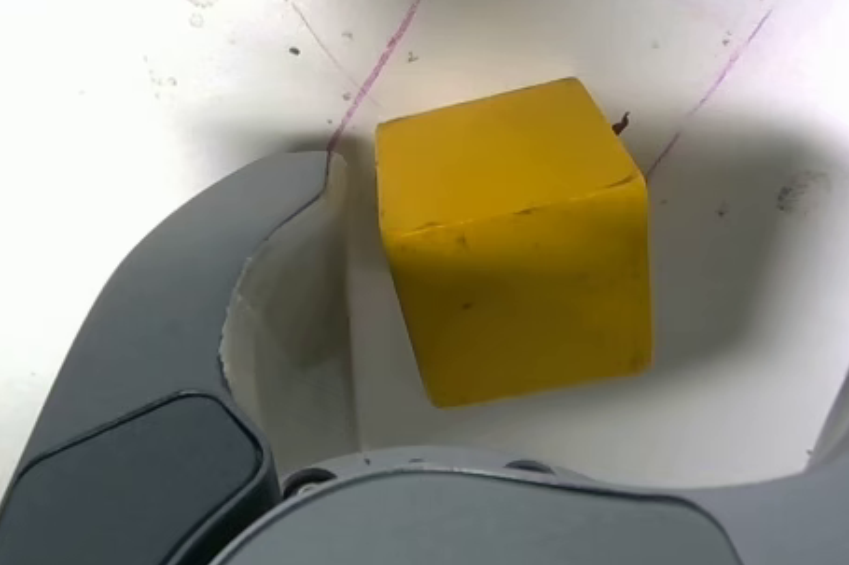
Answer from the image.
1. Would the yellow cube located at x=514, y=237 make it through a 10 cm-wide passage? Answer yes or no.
yes
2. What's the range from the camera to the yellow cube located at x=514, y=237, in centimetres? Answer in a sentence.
Relative to the camera, the yellow cube located at x=514, y=237 sits at a depth of 11.3 cm.
